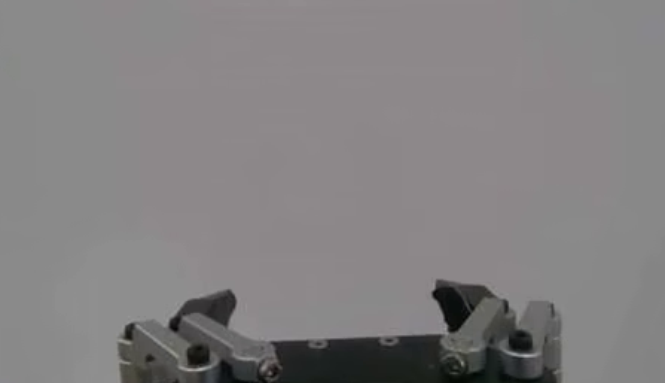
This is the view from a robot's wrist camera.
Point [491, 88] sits 0.434 metres from the camera.
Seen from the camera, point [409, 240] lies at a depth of 0.459 metres.
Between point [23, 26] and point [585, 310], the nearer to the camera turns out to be point [585, 310].
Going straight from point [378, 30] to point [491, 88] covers 0.114 metres.
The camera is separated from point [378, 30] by 0.451 metres.
